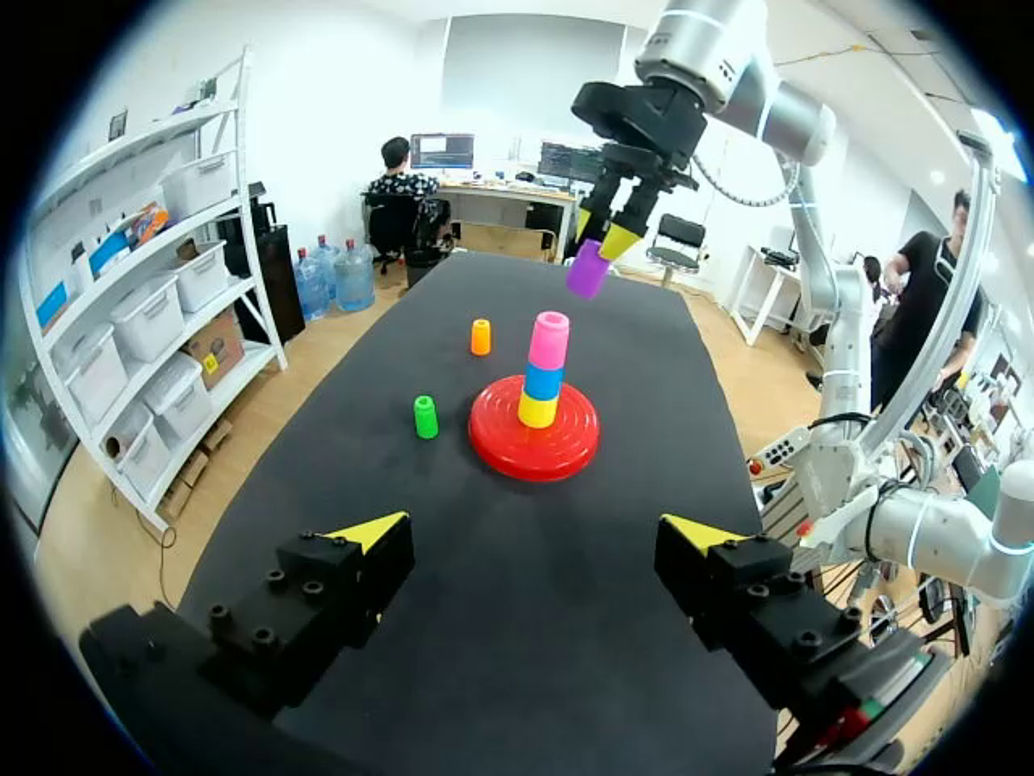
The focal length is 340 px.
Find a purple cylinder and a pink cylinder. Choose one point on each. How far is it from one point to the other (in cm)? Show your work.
Purple cylinder: pixel (587, 274), depth ≈ 30.6 cm
Pink cylinder: pixel (546, 354), depth ≈ 36.2 cm
Gap across the image ≈ 8.1 cm
Depth gap = 36.2 - 30.6 = 5.6 cm
Straight-line distance = √(gap across the image² + depth gap²) = √(8.1² + 5.6²) = 9.8 cm
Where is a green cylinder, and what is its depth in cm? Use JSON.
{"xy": [425, 413], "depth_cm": 39.7}
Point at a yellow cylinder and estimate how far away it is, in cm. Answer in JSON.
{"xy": [537, 413], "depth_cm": 41.4}
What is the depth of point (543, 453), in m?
0.400
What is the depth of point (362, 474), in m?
0.364
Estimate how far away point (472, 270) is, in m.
0.838
